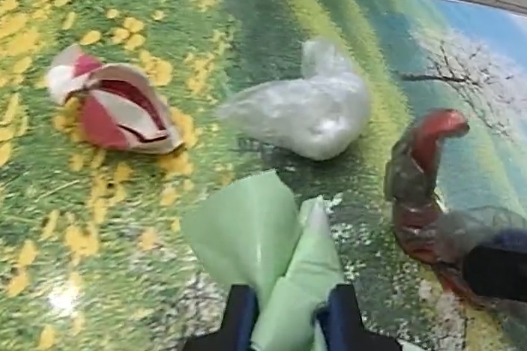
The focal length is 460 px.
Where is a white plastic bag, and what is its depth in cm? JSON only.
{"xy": [318, 114], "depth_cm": 19.0}
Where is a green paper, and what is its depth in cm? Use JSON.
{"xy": [251, 235], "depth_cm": 12.8}
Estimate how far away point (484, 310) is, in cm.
16.8
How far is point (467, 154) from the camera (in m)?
0.232
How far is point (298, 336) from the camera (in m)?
0.109
